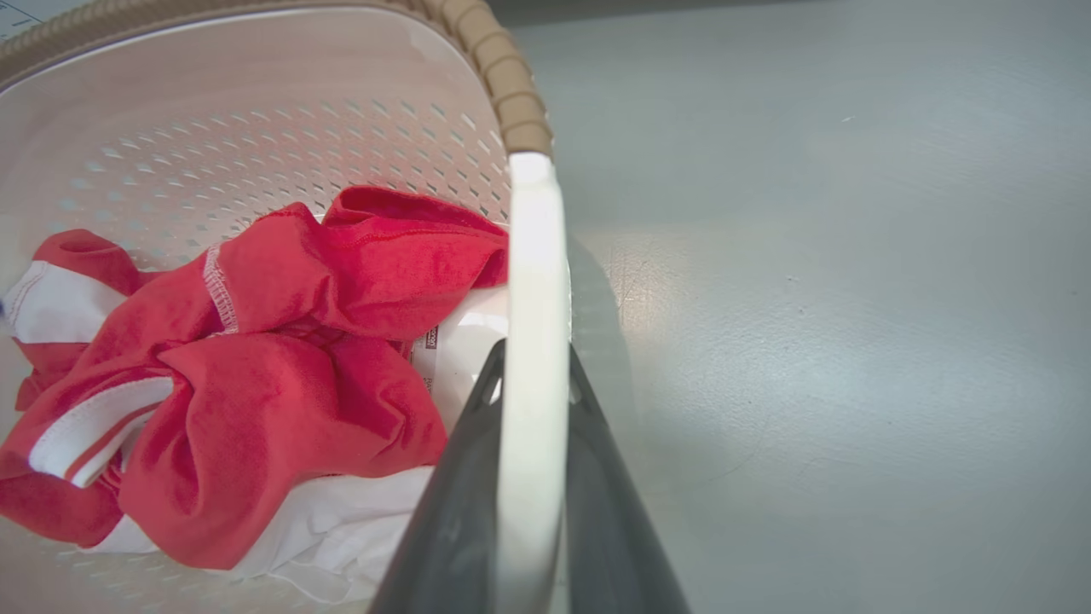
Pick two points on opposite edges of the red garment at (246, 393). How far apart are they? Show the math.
True span ≈ 14.1 cm
Opposite edges: (213, 568), (281, 210)
Span in the image = √((281 - 213)² + (568 - 210)²) = 364 px
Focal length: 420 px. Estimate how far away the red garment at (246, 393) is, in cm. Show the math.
Distance = focal length · true span / span in the image = 420 · 14.1 / 364 = 16.3 cm
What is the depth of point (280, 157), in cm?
19.2
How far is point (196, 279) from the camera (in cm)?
16.2
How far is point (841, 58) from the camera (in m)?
0.198
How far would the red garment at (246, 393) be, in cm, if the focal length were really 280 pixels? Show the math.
Distance = focal length · true span / span in the image = 280 · 14.1 / 364 = 10.8 cm
